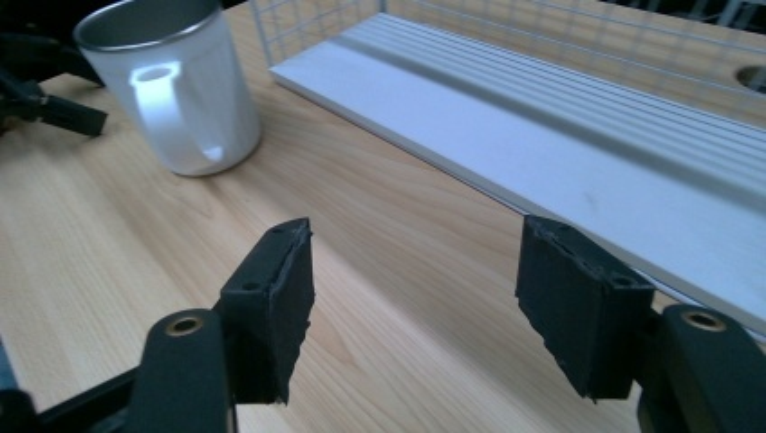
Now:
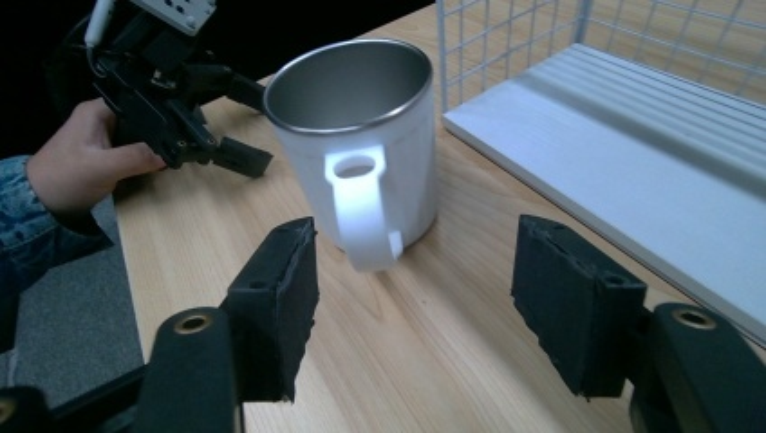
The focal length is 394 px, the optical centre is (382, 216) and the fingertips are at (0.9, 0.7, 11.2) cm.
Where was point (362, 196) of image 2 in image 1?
[159, 93]
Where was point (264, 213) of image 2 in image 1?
[110, 161]
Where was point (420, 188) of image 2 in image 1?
[230, 107]
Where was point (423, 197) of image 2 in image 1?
[236, 116]
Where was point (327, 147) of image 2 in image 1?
[132, 61]
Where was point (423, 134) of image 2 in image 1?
[221, 56]
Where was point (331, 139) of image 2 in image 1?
[134, 54]
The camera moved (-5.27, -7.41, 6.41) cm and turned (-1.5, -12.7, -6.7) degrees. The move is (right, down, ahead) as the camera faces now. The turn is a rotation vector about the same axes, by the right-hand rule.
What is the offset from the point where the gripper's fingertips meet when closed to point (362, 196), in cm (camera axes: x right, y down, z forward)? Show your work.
Match in image 1: (159, 93)
Lens distortion: small
With the camera's turn undone = (159, 93) rotated by (1.5, 12.7, 6.7) degrees = (276, 75)
Shift in y = 75 − 196 = -121 px
Pixels from centre = 75 − 216 = -141 px
Depth = (focal length × move down − pixels from centre × move ahead) ÷ shift = (394 × (-7.41) − (-141) × 6.41) ÷ (-121) = (-2919.54 − (-903.81)) ÷ (-121) = -2015.73 ÷ (-121) = 16.7 cm
Right of the camera = (x − centre x) × depth ÷ focal length = (362 − 382) × 16.7 ÷ 394 = -0.8 cm
Down from the camera = (y − centre y) × depth ÷ focal length = (196 − 216) × 16.7 ÷ 394 = -0.8 cm
Offset = (right, down, depth) − fingertips = (-0.8, -0.8, 16.7) − (0.9, 0.7, 11.2) = (-1.7, -1.5, 5.5) cm
Between the fingers? no
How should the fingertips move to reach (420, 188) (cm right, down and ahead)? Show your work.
Match in image 1: (230, 107)
Lens distortion: small
With the camera's turn undone = (230, 107) rotated by (1.5, 12.7, 6.7) degrees = (336, 91)
Shift in y = 91 − 188 = -97 px
Pixels from centre = 91 − 216 = -125 px
Depth = (focal length × move down − pixels from centre × move ahead) ÷ shift = (394 × (-7.41) − (-125) × 6.41) ÷ (-97) = (-2919.54 − (-801.25)) ÷ (-97) = -2118.29 ÷ (-97) = 21.8 cm
Right of the camera = (x − centre x) × depth ÷ focal length = (420 − 382) × 21.8 ÷ 394 = 2.1 cm
Down from the camera = (y − centre y) × depth ÷ focal length = (188 − 216) × 21.8 ÷ 394 = -1.5 cm
Offset = (right, down, depth) − fingertips = (2.1, -1.5, 21.8) − (0.9, 0.7, 11.2) = (1.2, -2.2, 10.6) cm
Between the fingers? no
